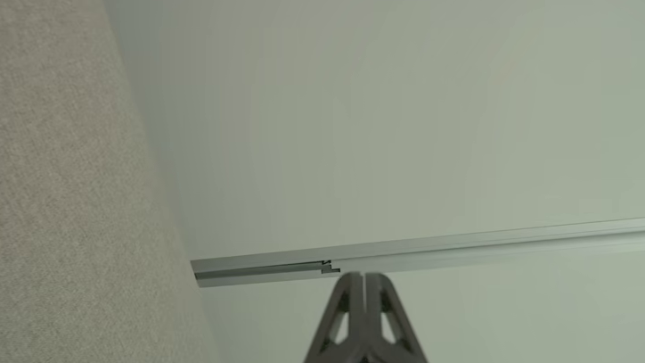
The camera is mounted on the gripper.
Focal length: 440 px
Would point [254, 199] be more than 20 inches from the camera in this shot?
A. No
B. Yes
B

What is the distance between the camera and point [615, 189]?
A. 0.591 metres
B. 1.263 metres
A

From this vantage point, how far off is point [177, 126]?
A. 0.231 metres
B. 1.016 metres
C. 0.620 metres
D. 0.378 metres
C

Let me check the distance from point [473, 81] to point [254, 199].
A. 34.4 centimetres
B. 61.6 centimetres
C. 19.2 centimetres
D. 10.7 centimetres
A

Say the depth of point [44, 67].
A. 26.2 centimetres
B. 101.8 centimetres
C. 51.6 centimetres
A

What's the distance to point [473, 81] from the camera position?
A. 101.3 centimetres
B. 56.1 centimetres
B

